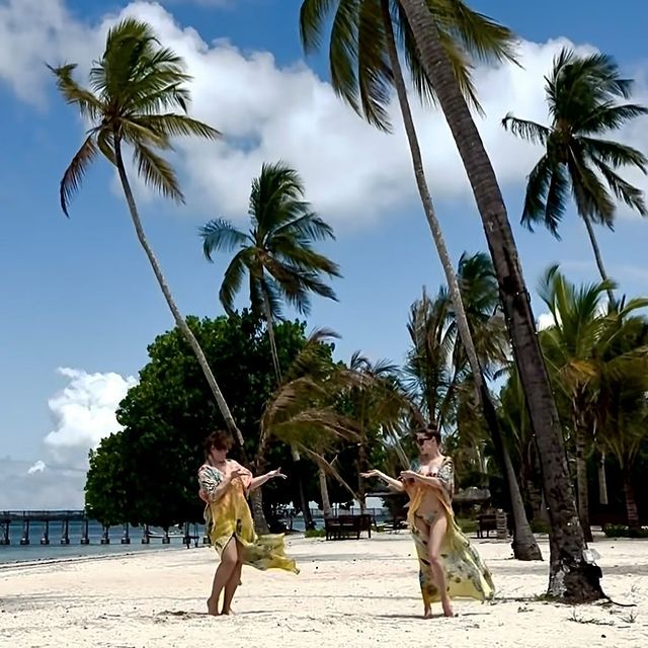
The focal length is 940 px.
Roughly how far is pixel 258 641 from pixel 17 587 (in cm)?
989

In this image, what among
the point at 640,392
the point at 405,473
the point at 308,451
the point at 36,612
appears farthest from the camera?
the point at 308,451

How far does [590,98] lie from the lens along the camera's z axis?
99.0ft

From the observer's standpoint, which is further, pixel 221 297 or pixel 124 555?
pixel 221 297

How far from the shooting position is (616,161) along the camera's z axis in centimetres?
3011

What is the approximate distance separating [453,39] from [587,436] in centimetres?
1191

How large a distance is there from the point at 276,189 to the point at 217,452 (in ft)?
86.6

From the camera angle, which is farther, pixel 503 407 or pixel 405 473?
pixel 503 407

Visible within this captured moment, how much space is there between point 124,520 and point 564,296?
93.2ft

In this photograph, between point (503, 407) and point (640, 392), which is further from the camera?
point (503, 407)

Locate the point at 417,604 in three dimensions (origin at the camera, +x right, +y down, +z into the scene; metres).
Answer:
(0.94, 2.82, 9.48)

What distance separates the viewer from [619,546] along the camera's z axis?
20.8 meters

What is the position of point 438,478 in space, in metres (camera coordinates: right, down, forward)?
(0.99, 1.34, 8.17)

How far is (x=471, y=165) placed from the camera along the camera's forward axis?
10.0 m

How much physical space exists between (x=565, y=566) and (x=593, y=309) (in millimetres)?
14078

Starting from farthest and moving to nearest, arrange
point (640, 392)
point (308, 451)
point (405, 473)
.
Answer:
point (308, 451) > point (640, 392) > point (405, 473)

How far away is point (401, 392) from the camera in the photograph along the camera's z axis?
27.7 m

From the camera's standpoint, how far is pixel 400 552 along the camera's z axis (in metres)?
20.0

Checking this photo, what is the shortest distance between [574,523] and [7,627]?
5.26 m

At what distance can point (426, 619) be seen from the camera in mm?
7980

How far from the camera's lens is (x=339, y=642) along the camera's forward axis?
676 centimetres

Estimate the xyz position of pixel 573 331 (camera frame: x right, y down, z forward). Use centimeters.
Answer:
(585, 18, 2214)

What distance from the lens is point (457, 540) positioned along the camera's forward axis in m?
8.33
